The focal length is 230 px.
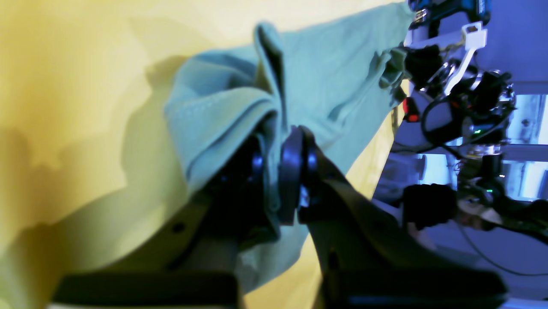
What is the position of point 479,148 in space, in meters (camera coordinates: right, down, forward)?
(0.409, -0.016, 0.468)

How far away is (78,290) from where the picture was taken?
0.039m

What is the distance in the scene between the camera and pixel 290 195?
9.8 centimetres

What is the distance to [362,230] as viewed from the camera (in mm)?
63

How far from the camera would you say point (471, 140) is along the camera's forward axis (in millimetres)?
470

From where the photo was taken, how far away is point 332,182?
0.085 meters

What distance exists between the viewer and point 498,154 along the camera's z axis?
45.9 cm

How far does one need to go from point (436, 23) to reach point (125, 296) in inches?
38.38

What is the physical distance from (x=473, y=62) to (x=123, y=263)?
0.583 metres

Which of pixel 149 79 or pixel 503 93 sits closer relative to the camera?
pixel 149 79

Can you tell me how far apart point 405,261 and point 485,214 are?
59.4cm

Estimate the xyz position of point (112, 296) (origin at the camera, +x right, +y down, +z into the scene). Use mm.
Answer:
(-28, 24, 39)

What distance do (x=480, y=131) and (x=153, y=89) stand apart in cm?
57.4

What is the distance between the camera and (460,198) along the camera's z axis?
51.6 cm

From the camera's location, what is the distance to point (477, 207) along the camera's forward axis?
1.611 ft

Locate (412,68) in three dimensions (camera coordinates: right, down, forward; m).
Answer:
(0.269, -0.177, 0.466)

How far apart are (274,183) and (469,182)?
1.899 ft

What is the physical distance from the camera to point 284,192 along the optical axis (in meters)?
0.098

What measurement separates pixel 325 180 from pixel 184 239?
0.167ft
